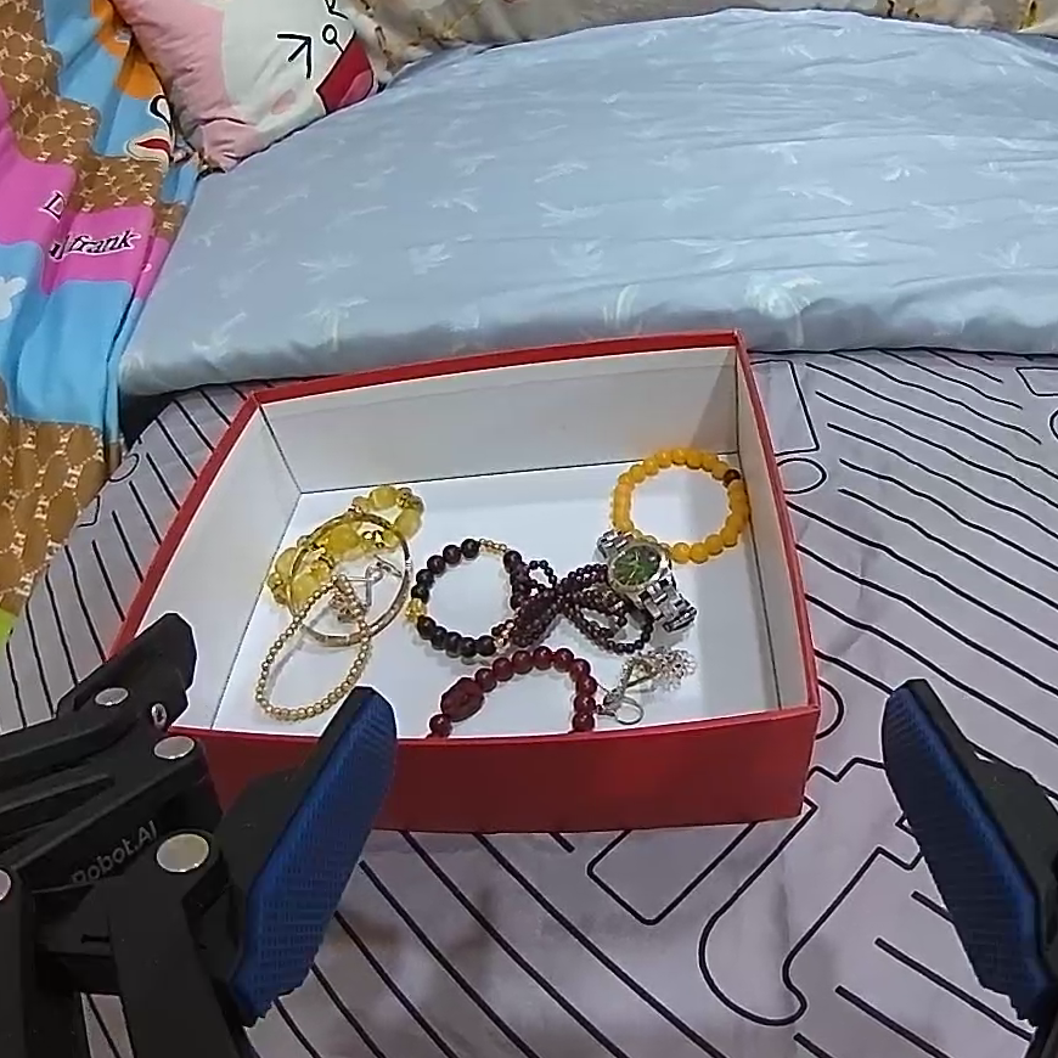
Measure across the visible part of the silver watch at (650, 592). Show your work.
True size ≈ 4.5 cm
Endpoints: (620, 531), (670, 633)
Size in pixels = √((670 − 620)² + (633 − 531)²) = 114 px
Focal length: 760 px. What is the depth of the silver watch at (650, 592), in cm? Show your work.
Distance = focal length × true size / size in pixels = 760 × 4.5 / 114 = 30.0 cm
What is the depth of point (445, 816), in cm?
21.6
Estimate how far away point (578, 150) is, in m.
0.60
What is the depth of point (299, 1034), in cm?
17.5
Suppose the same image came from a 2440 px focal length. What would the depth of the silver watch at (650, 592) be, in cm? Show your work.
Distance = focal length × true size / size in pixels = 2440 × 4.5 / 114 = 96.3 cm
